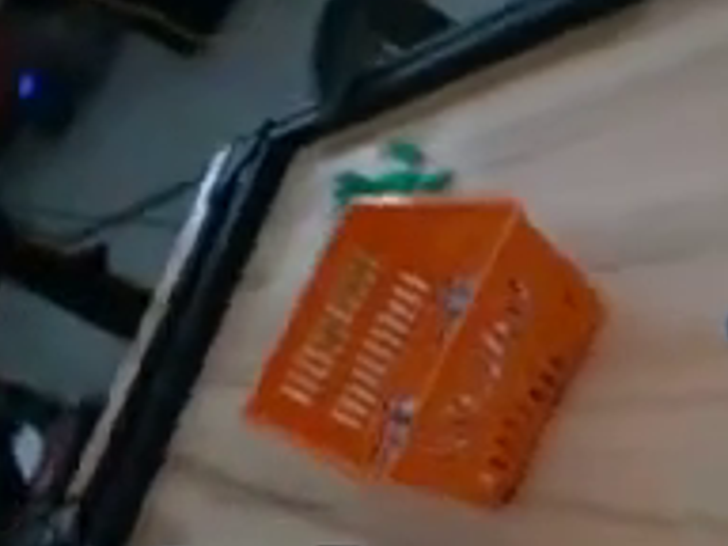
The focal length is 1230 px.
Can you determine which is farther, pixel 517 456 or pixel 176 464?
pixel 176 464

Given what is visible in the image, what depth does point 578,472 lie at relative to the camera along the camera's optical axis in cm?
43.8

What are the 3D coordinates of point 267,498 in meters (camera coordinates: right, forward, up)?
(-0.051, 0.639, -0.118)

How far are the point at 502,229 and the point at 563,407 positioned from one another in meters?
0.069

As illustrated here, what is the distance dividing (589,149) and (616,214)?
1.90 inches

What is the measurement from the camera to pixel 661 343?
0.436m

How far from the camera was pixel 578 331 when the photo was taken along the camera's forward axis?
465 mm

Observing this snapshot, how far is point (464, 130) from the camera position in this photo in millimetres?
650

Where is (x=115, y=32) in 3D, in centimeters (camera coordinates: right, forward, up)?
(-97.9, 484.6, 94.1)

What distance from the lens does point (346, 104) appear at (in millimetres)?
769

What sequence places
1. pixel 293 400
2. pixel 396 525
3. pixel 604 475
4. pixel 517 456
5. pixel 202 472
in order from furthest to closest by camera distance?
pixel 202 472 > pixel 293 400 > pixel 396 525 > pixel 517 456 > pixel 604 475

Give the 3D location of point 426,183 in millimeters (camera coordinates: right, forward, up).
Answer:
(29, 646, 44)

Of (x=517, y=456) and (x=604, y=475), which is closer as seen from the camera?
(x=604, y=475)

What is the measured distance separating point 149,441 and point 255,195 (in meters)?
0.185

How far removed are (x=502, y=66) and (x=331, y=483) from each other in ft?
0.743

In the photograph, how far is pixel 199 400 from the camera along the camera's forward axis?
794 mm

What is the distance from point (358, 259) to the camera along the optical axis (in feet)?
1.882

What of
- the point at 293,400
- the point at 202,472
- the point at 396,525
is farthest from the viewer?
the point at 202,472

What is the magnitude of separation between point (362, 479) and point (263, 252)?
298 millimetres

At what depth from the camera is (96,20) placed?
479.0cm

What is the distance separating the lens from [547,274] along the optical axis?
45.5 centimetres

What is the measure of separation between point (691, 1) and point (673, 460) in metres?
0.208

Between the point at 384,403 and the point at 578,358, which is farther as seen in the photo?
the point at 384,403
